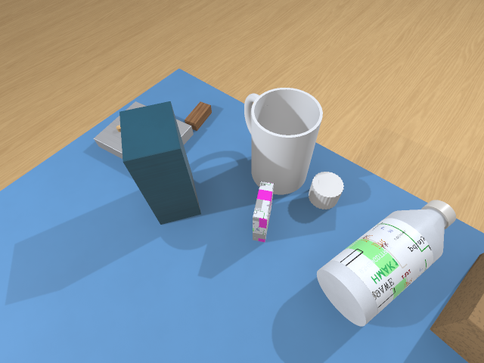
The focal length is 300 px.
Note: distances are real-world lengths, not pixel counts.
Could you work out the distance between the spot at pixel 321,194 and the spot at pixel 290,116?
0.10 m
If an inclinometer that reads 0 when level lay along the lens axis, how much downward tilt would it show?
56°
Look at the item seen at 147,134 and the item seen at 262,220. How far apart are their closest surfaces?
0.07 m
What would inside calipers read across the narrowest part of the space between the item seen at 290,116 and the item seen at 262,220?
0.02 m
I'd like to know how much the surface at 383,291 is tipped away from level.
39°
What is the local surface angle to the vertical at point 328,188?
90°
